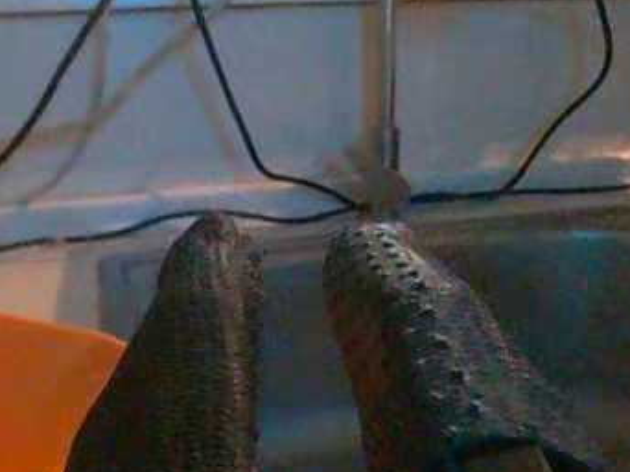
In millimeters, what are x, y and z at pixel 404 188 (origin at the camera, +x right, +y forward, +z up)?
(72, 628, 39)

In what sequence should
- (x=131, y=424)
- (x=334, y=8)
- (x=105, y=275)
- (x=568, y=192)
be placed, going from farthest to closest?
(x=568, y=192) → (x=334, y=8) → (x=105, y=275) → (x=131, y=424)

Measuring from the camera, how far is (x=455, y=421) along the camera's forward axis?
0.207 ft

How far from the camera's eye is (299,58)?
0.633 meters

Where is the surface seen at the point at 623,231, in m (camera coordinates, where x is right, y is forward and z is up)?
(0.255, 0.652, 0.004)

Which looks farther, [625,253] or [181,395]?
[625,253]

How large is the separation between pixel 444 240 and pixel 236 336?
0.567 m

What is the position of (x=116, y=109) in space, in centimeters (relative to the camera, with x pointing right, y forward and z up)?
(-16.5, 60.7, 10.5)

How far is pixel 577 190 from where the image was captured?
2.482 feet

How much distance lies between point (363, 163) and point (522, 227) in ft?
0.487

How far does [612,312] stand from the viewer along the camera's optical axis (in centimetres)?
64.6

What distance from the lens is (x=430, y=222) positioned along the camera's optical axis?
0.669m

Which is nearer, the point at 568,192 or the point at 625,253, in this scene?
the point at 625,253

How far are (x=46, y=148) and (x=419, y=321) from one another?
1.902 ft

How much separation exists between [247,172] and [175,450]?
602 millimetres

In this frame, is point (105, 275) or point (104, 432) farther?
point (105, 275)

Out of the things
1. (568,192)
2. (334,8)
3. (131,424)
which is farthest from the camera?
(568,192)

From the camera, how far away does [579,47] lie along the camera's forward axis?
72.1cm

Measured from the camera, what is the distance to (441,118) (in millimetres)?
703

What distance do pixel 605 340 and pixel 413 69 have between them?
0.921 ft

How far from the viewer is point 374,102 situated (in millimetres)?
661

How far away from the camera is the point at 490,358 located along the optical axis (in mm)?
70

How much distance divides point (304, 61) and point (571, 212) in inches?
10.81
